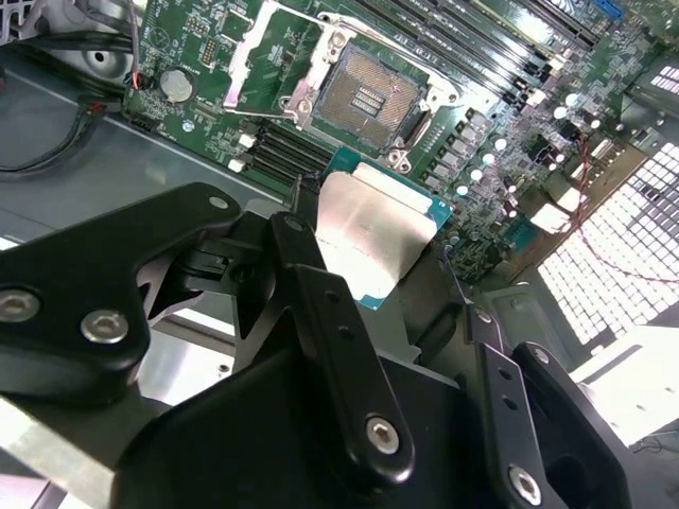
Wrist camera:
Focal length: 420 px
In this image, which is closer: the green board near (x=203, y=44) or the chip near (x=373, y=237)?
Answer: the chip
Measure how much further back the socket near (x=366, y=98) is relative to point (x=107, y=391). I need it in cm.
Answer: 21.1 cm
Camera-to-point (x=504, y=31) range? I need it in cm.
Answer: 24.9 cm
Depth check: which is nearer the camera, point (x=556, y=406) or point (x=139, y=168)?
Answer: point (x=556, y=406)
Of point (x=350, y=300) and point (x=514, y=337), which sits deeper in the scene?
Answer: point (x=514, y=337)
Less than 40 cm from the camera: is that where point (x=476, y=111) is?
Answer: yep
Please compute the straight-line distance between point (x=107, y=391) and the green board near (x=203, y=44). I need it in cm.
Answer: 25.2 cm
